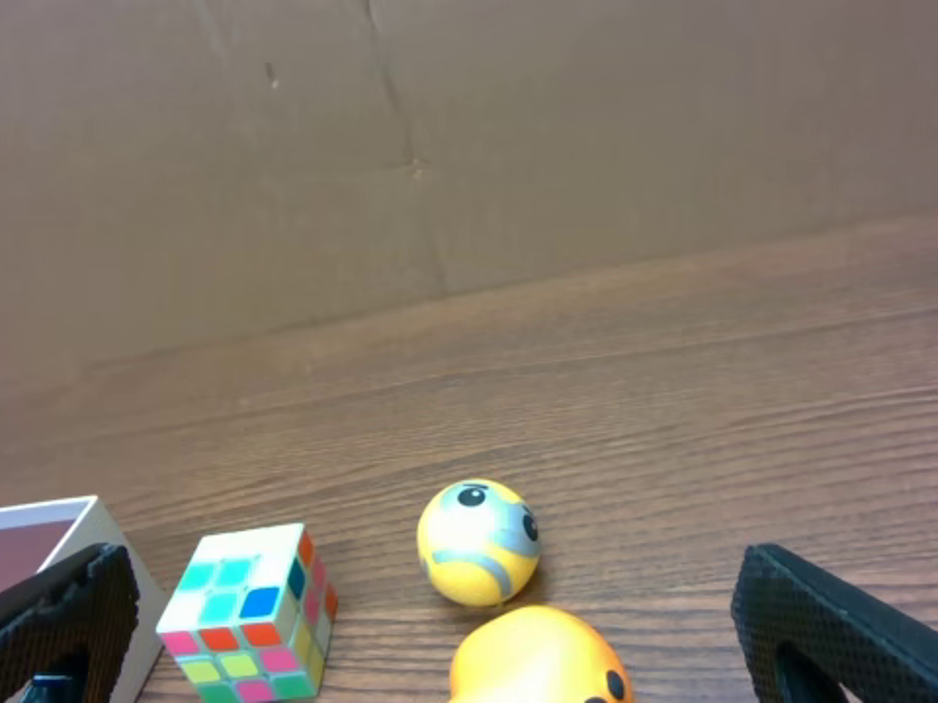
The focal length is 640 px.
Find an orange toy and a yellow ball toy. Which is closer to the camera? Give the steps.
Orange toy: pixel (534, 657), depth ~ 21.1 cm
Yellow ball toy: pixel (477, 524), depth ~ 28.0 cm
Compare the depths: 21.1 < 28.0
Closer to the camera: orange toy
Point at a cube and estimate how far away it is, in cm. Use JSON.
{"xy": [247, 618], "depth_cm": 26.3}
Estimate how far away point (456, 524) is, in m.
0.283
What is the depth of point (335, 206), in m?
0.605
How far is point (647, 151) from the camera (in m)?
0.544
